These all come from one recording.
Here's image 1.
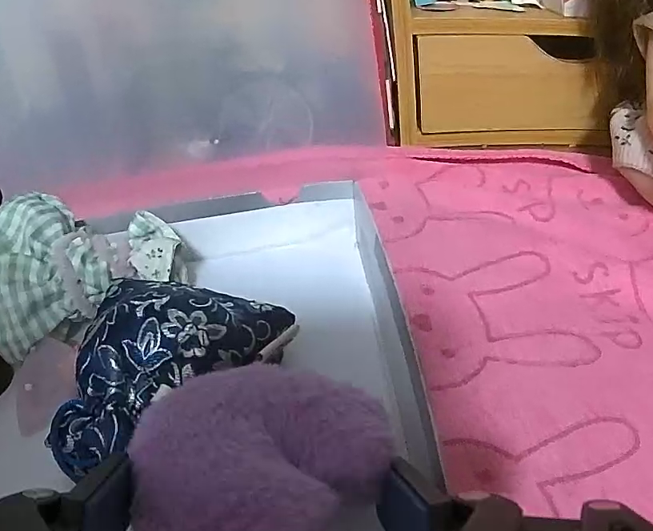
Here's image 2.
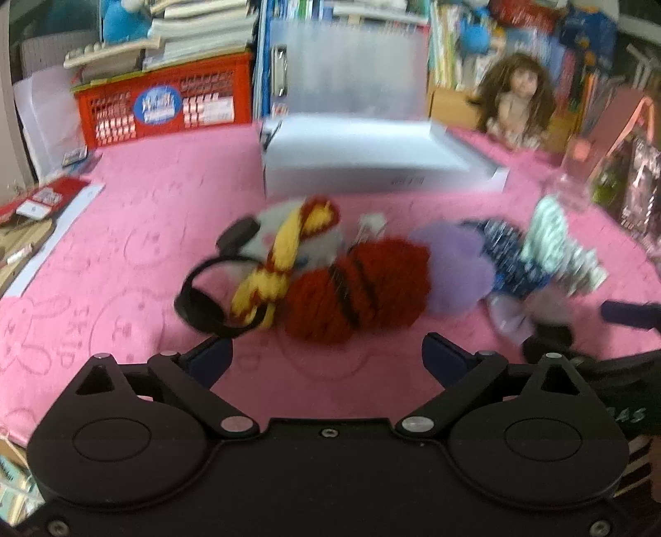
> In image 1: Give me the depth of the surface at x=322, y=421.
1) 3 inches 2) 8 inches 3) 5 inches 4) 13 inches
3
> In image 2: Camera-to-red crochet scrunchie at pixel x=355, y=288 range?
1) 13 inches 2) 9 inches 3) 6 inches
3
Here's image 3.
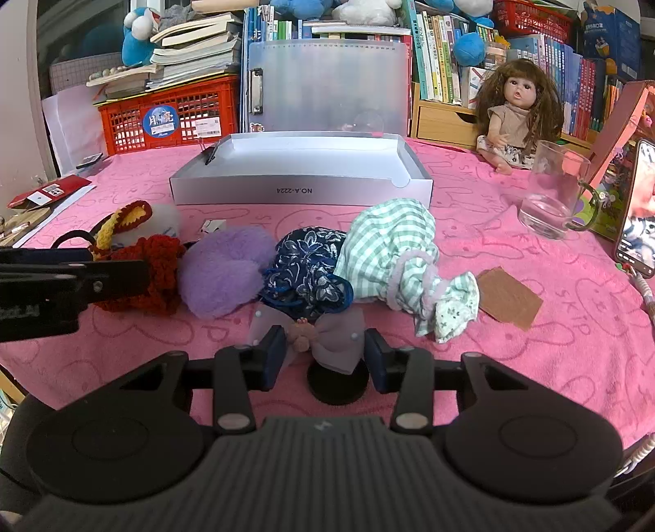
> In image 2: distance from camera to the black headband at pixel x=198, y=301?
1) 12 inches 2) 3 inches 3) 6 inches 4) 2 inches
3
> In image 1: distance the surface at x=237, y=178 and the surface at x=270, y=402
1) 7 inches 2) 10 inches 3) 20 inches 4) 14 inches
2
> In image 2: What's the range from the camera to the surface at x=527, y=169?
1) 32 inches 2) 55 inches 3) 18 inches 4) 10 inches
3
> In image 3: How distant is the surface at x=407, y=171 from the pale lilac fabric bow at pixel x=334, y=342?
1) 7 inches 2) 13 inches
2
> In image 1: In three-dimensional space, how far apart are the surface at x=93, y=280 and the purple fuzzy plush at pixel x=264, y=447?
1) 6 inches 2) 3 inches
1
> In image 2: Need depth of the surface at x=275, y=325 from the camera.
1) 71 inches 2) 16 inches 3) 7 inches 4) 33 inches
3
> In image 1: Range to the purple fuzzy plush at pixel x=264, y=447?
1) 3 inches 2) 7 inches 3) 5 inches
3
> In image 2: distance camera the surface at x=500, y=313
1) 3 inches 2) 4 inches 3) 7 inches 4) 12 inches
3
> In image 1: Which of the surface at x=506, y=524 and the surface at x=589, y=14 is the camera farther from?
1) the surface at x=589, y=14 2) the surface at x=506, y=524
1
